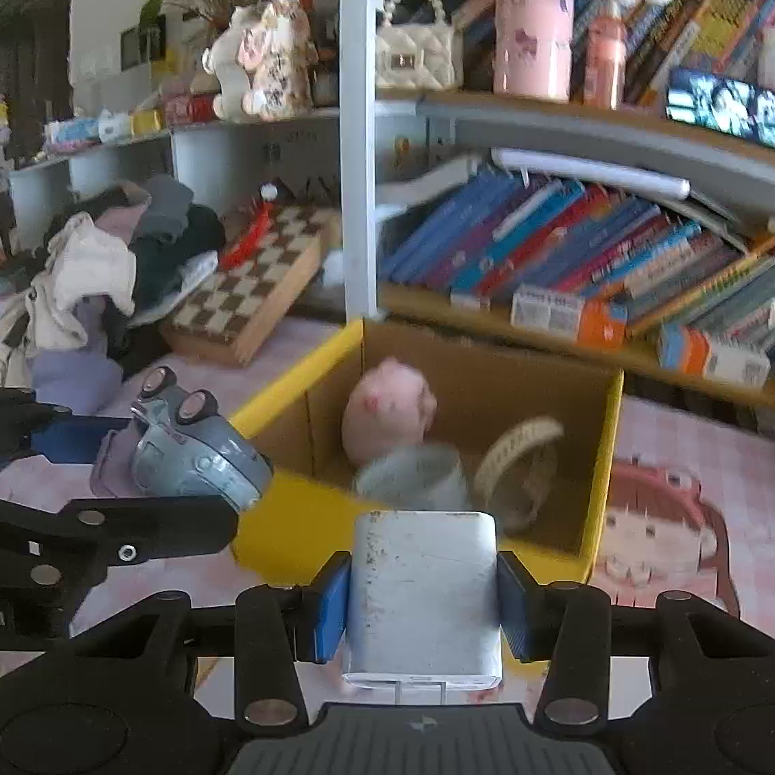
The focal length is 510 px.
Give me the width of the pink plush pig at (393, 407), please.
=> 7.8 centimetres
What distance is the yellow-rimmed cardboard box at (489, 388) from the camera at?
=> 43.8 centimetres
Estimate depth: the pink plush pig at (393, 407).
=> 39.1 centimetres
